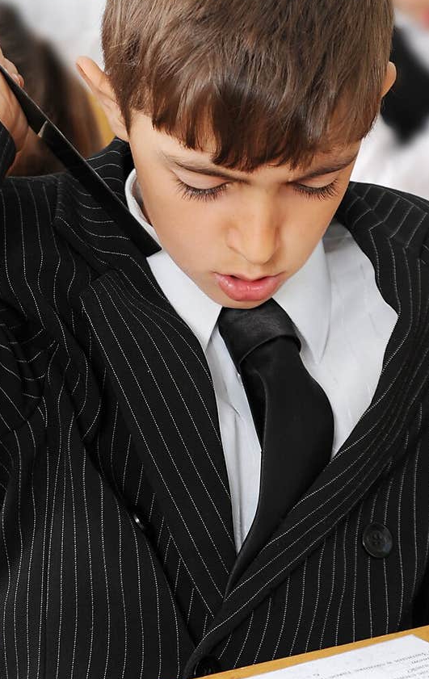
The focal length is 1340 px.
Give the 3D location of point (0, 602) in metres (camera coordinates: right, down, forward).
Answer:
(-0.17, 0.20, 1.05)

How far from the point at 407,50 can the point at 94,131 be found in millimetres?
535

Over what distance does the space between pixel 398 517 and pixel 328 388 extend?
0.12m

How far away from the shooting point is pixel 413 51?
7.17 feet

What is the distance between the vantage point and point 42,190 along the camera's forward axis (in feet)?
3.65

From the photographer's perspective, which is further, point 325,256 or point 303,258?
point 325,256

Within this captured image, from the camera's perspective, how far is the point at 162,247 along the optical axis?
3.54 ft

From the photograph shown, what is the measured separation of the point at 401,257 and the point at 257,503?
0.27 meters

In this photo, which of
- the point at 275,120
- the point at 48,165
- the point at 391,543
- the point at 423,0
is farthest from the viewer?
the point at 423,0

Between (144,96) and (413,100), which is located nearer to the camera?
(144,96)

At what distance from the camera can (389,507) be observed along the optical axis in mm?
1092

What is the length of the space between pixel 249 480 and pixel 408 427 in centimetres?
15

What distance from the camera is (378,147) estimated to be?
7.04 ft

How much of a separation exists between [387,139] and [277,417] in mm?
1200

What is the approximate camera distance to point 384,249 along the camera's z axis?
1.19 m

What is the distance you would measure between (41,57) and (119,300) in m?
1.06

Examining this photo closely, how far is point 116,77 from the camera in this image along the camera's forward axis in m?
0.99

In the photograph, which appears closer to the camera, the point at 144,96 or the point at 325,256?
the point at 144,96

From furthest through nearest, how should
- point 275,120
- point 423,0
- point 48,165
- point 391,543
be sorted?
point 423,0 → point 48,165 → point 391,543 → point 275,120

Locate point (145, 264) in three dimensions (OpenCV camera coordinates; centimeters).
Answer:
(-6, -6, 109)

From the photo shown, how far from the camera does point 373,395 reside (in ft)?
3.63

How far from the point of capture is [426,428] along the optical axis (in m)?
1.15

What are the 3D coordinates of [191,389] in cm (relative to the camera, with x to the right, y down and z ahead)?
(-2, 4, 105)
